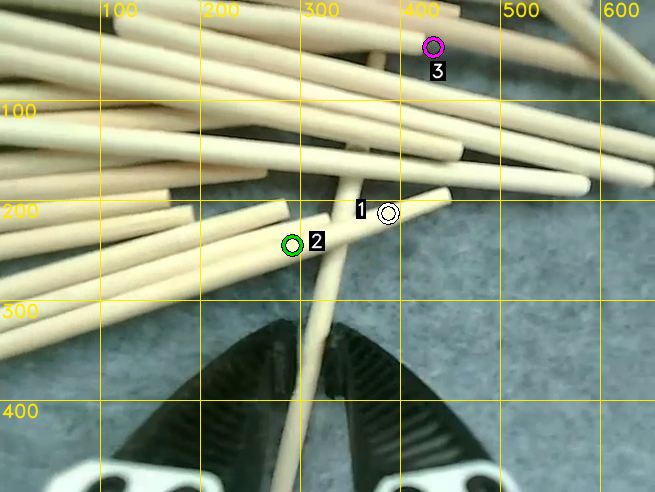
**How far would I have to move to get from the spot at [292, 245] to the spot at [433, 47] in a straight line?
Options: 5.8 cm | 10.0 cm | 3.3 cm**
5.8 cm

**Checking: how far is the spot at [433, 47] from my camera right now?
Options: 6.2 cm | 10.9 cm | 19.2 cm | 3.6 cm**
10.9 cm

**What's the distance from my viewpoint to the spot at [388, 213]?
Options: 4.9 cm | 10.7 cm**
10.7 cm

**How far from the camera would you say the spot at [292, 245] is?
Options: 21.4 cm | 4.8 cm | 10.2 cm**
10.2 cm

